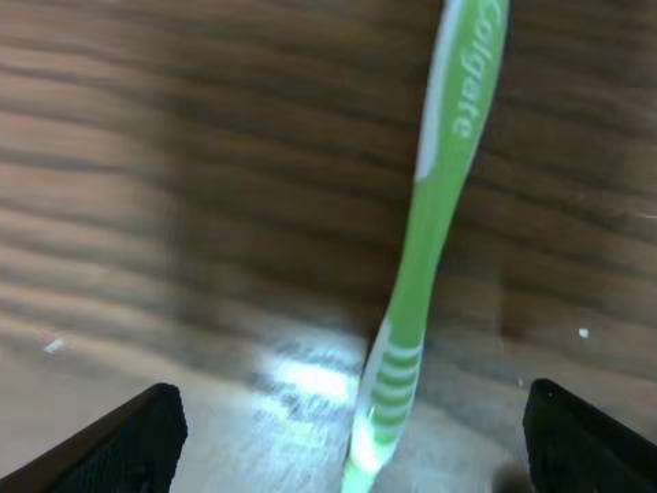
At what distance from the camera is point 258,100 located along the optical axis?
10.3 cm

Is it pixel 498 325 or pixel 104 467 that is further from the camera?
pixel 498 325

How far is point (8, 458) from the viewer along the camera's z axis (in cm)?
13.4

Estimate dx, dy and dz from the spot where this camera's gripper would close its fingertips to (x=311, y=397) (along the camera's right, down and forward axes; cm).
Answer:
(-0.7, 0.6, 2.3)

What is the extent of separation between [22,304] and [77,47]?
6.9cm

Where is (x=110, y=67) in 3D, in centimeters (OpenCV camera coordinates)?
(-5.1, -4.2, 10.6)

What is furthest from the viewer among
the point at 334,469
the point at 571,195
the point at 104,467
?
the point at 334,469

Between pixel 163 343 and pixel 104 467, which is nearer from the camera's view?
pixel 104 467

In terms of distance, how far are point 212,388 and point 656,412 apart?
0.12 m

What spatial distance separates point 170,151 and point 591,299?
0.353 ft

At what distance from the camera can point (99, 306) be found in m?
0.12

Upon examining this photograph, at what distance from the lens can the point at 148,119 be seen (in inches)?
4.22

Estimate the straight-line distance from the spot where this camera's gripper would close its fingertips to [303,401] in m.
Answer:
0.03

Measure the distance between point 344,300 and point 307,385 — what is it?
26 mm

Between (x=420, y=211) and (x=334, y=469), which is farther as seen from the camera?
(x=334, y=469)

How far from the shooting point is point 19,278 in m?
0.12

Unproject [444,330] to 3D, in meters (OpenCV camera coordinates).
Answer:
(0.029, 0.021, 0.110)

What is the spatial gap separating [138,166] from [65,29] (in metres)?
0.04

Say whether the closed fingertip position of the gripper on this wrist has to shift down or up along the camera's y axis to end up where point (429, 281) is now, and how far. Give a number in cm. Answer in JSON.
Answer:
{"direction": "up", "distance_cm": 2.6}

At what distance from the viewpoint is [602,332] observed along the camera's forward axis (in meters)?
0.11

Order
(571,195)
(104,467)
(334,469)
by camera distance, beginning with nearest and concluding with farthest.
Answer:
(104,467) < (571,195) < (334,469)

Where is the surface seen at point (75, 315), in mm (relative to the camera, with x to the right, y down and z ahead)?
(-68, 19, 121)

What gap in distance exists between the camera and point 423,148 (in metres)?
0.10

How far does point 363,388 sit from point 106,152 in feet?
0.28

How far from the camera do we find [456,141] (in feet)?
0.31

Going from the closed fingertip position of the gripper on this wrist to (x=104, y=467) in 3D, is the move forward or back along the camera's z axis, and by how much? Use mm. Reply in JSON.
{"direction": "back", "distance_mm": 28}

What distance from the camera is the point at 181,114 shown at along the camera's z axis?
0.11m
